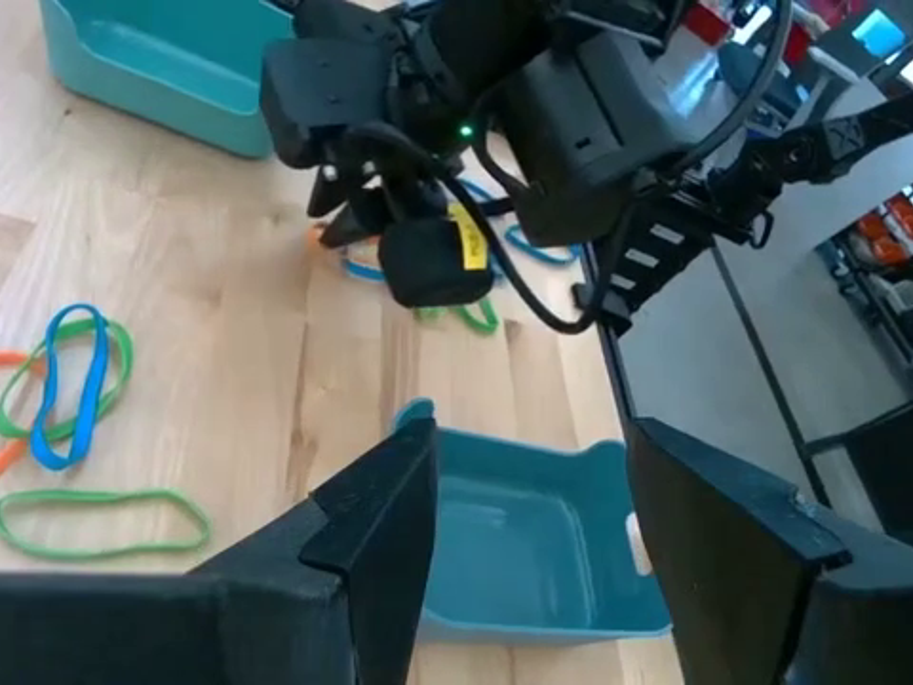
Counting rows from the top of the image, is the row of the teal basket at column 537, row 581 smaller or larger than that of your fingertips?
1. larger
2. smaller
1

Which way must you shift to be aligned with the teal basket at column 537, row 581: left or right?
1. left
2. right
2

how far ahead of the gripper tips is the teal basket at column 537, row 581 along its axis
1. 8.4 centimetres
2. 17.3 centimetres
2

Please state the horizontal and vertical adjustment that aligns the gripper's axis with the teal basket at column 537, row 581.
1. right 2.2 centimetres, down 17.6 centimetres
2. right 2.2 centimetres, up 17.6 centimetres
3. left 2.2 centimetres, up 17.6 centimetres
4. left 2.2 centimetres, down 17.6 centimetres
1

